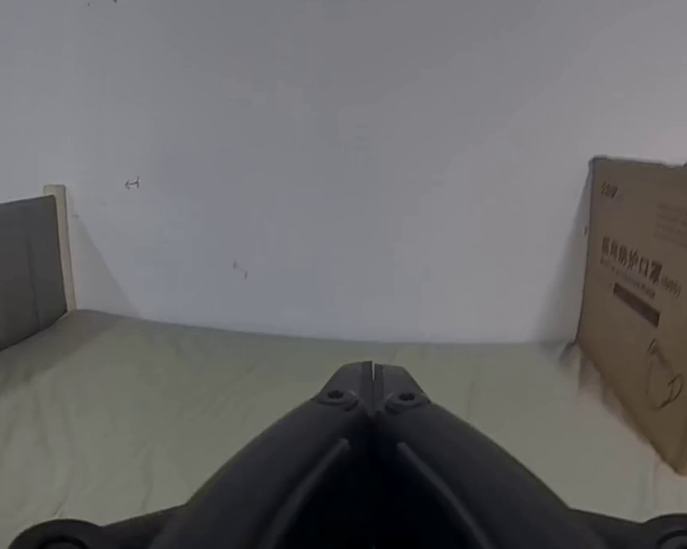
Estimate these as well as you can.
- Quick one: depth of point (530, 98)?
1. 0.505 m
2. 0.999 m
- 2
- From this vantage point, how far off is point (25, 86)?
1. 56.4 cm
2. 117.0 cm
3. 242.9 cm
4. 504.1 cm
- 2
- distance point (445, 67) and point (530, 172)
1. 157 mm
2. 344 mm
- 2
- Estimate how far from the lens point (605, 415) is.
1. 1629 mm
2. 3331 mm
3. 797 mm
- 3
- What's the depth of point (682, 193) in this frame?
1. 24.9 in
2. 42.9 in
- 1
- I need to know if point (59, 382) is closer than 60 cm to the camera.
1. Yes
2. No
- 2
